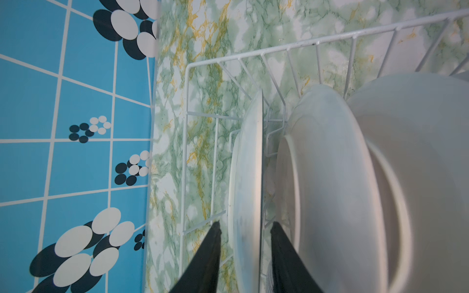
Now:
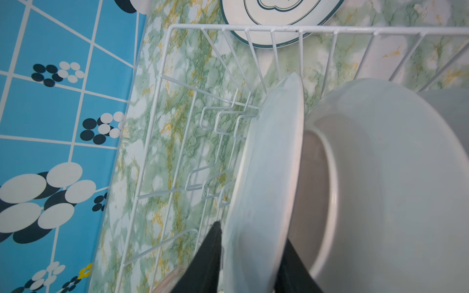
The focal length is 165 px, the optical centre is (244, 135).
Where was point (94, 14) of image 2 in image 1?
[112, 69]
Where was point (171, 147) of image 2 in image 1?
[200, 175]
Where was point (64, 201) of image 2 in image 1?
[109, 245]
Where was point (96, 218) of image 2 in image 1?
[138, 257]
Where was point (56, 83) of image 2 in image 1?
[89, 138]
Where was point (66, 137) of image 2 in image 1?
[103, 185]
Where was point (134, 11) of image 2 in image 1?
[144, 57]
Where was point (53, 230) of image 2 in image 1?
[103, 276]
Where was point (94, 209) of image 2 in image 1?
[135, 248]
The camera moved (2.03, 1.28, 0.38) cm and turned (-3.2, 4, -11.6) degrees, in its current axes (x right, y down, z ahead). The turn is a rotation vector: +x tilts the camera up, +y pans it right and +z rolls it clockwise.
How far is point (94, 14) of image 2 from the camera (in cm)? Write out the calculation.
Same point in image 1: (112, 69)
Lens distortion: small, but non-square pixels can throw off triangulation
Estimated depth ≈ 33.3 cm
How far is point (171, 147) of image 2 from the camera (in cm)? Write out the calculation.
Same point in image 1: (200, 175)
Lens distortion: small
With the camera's turn undone = (200, 175) rotated by (3.2, -4, 11.6) degrees = (182, 155)
Disparity in x = 182 - 171 = 11 px
Pixels from centre = 182 - 244 = -62 px
Depth = (focal length · move right - pixels from centre · move ahead) / disparity = (165 · 2.03 - (-62) · 0.38) / 11 = (334.95 - (-23.56)) / 11 = 358.51 / 11 = 32.6 cm
